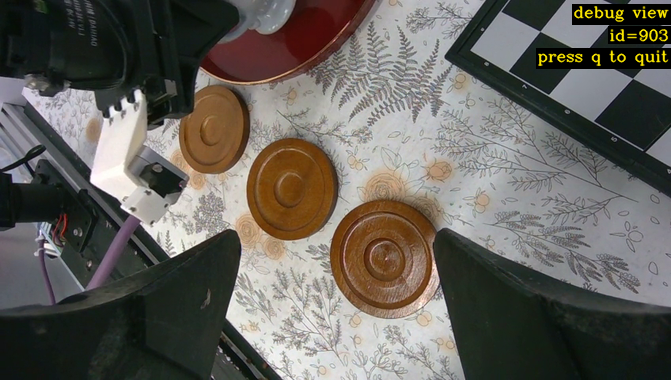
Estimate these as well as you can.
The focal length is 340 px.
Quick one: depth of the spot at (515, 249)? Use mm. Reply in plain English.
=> About 280 millimetres from the camera.
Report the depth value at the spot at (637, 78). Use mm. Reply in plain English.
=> The spot at (637, 78) sits about 232 millimetres away.
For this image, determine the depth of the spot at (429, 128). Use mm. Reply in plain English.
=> About 314 millimetres from the camera.
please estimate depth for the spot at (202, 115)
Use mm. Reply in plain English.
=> The spot at (202, 115) sits about 430 millimetres away.
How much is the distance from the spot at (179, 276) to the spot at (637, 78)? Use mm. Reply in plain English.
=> Somewhere around 302 millimetres.
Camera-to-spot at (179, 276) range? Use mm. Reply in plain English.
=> It's roughly 93 millimetres from the lens.
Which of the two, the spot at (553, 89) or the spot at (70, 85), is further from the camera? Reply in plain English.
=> The spot at (553, 89).
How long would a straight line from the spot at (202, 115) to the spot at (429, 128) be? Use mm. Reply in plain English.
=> The distance is about 282 millimetres.
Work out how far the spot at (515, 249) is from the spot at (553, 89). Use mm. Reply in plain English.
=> It comes to 128 millimetres.
